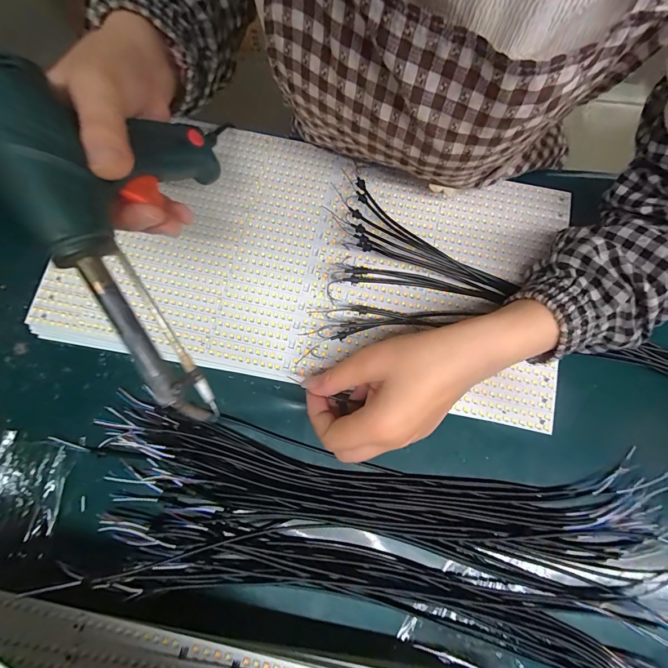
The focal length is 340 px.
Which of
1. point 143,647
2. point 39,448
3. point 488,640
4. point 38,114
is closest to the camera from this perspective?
point 38,114

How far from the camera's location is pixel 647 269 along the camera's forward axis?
229mm

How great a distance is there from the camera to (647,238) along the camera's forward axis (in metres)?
0.229

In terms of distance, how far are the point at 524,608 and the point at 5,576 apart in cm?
39.6

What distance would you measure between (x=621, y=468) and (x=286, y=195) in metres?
0.387

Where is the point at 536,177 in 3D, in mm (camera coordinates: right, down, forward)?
(216, -168, 368)

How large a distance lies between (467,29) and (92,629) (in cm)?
42.2

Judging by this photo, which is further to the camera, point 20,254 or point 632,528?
point 20,254

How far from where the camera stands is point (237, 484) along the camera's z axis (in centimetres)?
27.7

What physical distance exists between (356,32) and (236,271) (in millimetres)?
196

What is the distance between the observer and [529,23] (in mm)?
162

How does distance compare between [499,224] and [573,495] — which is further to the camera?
[499,224]

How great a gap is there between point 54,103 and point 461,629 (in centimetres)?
41.9

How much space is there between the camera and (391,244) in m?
0.328

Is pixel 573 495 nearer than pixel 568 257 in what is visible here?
No

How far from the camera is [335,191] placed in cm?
34.0

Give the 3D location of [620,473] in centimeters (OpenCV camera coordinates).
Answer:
(24.4, 11.9, 29.3)

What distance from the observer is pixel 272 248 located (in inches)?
12.78

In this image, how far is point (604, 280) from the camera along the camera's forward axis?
0.750ft

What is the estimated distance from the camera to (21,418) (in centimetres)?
29.9

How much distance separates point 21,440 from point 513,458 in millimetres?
420

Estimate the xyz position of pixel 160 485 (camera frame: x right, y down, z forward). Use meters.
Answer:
(-0.142, 0.124, 0.282)

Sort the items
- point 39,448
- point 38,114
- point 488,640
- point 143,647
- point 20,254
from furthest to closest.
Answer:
1. point 20,254
2. point 39,448
3. point 488,640
4. point 143,647
5. point 38,114
